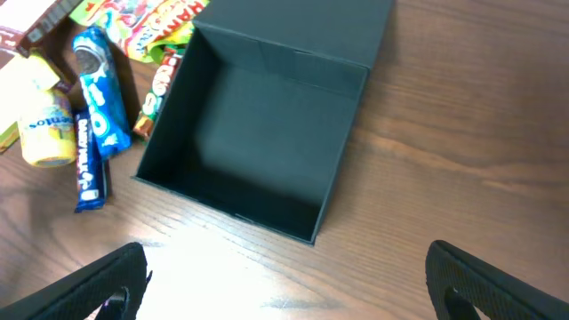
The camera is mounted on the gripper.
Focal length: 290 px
<question>Along the approach direction, how far must the gripper still advance to reach the lid at 331,28? A rough figure will do.</question>
<answer>Something like 28 cm.</answer>
<question>Should the TCP slide left or right to align with the lid at 331,28?</question>
<answer>Right.</answer>
